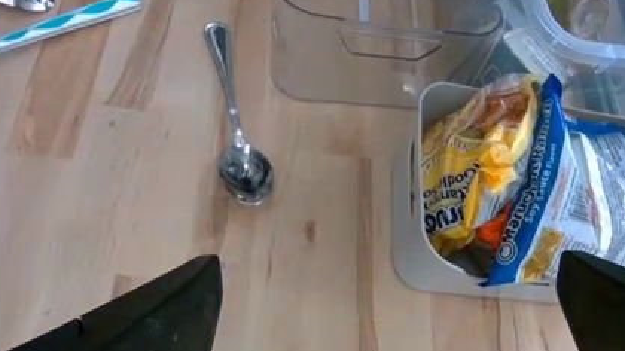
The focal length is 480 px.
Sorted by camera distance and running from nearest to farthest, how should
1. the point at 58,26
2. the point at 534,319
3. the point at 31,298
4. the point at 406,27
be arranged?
the point at 31,298 → the point at 534,319 → the point at 58,26 → the point at 406,27

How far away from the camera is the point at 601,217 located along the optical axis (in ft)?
0.913

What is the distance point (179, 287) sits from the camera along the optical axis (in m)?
0.088

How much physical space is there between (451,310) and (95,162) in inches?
11.00

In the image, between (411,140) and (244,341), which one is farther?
(411,140)

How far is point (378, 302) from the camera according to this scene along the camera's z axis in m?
0.346

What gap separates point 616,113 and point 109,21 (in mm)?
417

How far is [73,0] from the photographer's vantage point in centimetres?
41.9

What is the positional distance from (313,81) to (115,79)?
0.505 feet

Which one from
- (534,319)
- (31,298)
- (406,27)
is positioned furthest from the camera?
(406,27)

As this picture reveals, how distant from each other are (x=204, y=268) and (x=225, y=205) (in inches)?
10.46

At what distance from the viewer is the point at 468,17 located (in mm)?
443

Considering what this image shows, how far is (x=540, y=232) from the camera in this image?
10.93 inches

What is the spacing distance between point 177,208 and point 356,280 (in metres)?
0.138

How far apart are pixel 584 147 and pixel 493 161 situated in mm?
66

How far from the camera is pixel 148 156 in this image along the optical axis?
368 mm

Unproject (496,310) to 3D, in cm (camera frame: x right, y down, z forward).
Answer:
(14.2, 10.4, 35.8)

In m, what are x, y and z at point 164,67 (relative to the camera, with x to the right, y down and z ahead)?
(-0.117, -0.086, 0.405)

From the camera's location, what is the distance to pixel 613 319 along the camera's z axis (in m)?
0.082

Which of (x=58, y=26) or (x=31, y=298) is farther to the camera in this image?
(x=58, y=26)

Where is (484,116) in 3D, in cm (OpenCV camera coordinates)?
(11.4, -3.9, 31.4)

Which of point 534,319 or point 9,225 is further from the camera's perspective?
point 534,319

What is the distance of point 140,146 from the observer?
1.216 ft
